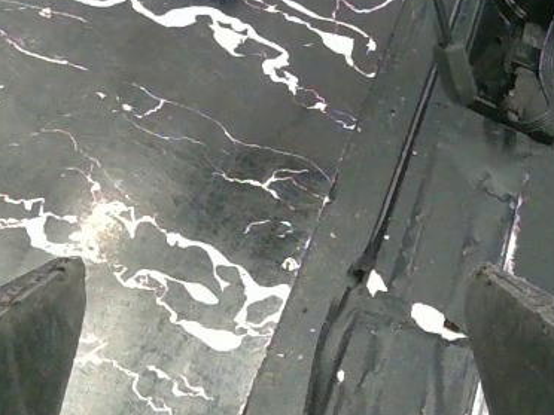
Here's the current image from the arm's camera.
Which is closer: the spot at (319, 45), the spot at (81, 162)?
The spot at (81, 162)
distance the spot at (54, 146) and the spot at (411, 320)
Around 179 millimetres
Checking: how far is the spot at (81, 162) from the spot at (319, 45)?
Around 145 millimetres
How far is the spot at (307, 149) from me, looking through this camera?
Around 319 millimetres
